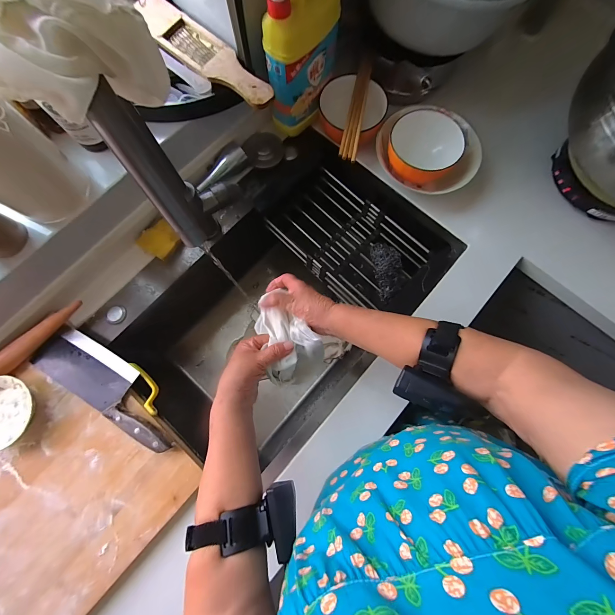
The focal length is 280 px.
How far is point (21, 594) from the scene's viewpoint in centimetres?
41.0

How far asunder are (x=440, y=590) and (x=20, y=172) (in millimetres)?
652

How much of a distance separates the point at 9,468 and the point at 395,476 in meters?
0.602

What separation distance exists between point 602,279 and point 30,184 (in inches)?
43.74

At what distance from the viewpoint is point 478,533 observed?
0.563 feet

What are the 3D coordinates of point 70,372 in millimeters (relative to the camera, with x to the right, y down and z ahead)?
(-406, 111, 472)

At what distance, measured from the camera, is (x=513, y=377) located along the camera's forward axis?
269 mm

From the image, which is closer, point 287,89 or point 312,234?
point 287,89

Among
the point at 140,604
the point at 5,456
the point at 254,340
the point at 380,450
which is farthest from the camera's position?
the point at 140,604

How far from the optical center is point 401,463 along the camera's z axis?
0.269 metres

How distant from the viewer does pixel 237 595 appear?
253 millimetres

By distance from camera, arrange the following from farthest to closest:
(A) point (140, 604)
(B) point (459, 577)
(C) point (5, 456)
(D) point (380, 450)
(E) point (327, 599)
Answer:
(A) point (140, 604) → (C) point (5, 456) → (D) point (380, 450) → (E) point (327, 599) → (B) point (459, 577)

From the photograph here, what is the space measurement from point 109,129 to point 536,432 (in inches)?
15.61

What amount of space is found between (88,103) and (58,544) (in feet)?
2.004

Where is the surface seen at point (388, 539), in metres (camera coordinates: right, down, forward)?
(0.062, 0.176, 0.209)

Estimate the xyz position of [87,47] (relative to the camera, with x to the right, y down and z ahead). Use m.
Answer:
(-0.116, -0.137, 0.145)

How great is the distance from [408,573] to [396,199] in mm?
576

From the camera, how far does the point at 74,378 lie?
0.470 m

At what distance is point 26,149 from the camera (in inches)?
15.52

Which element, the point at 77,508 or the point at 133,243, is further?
the point at 133,243

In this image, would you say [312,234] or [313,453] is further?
[312,234]

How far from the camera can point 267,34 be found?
0.422 meters

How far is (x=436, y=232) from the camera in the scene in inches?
22.32
